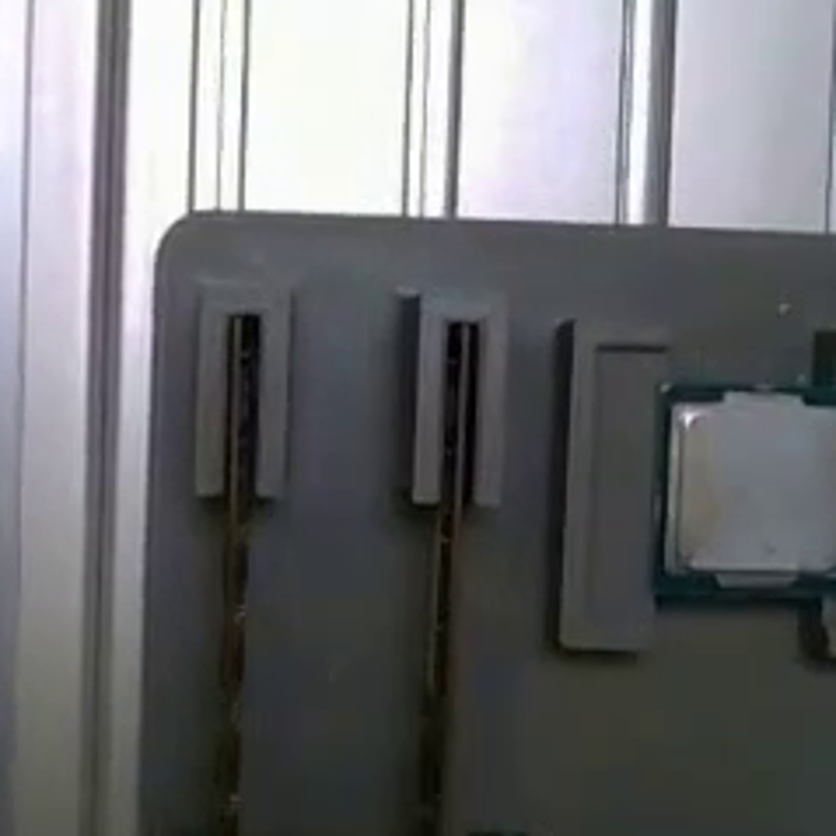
Q1. If the arm swaps the places of the grey plastic holder block located at [613, 369] and the square silver processor chip located at [760, 463], which way does the square silver processor chip located at [760, 463] travel in the image, right or left?
A1. left

Q2. If tape were laid horizontally from the left edge of the picture, which would it reach only using more tape, the grey plastic holder block located at [613, 369] or the square silver processor chip located at [760, 463]?
A2. the square silver processor chip

